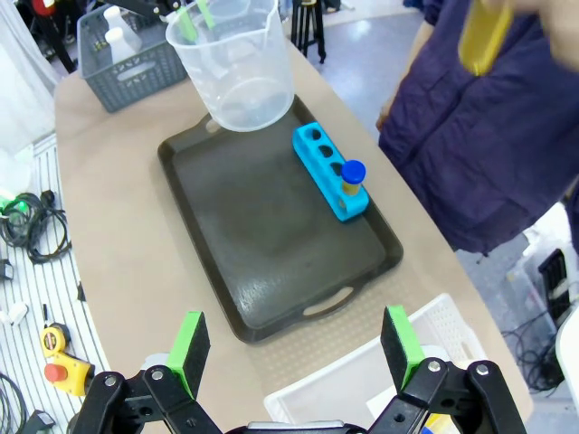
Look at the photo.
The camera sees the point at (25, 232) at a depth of 24.9 inches.
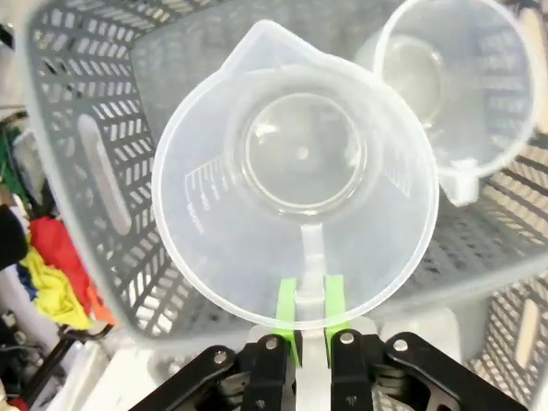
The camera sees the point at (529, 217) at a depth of 7.7 inches.
